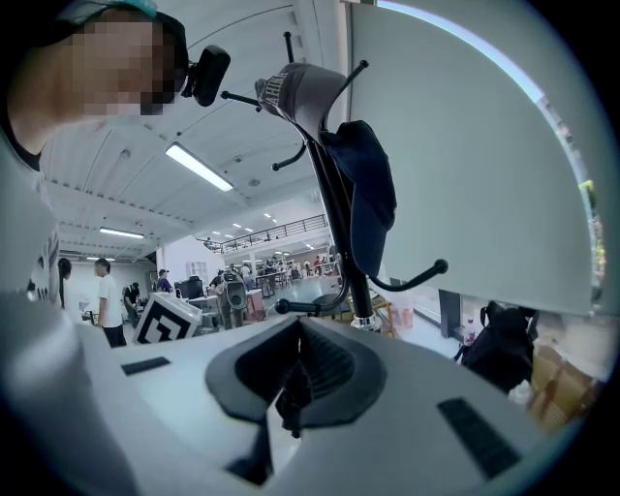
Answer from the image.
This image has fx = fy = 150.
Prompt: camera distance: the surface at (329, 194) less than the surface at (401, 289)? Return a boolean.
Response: false

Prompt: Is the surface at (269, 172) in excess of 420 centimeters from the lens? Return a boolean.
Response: false

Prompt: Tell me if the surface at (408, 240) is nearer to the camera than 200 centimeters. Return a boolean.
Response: true

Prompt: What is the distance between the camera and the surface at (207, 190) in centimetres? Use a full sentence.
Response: The depth of the surface at (207, 190) is 234.7 centimeters.

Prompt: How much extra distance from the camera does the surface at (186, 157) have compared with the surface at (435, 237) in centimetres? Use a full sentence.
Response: The depth offset of the surface at (186, 157) relative to the surface at (435, 237) is 55.3 centimeters.

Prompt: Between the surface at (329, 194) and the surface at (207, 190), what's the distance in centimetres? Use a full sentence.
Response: The segment joining the surface at (329, 194) and the surface at (207, 190) has a length of 298.4 centimeters.

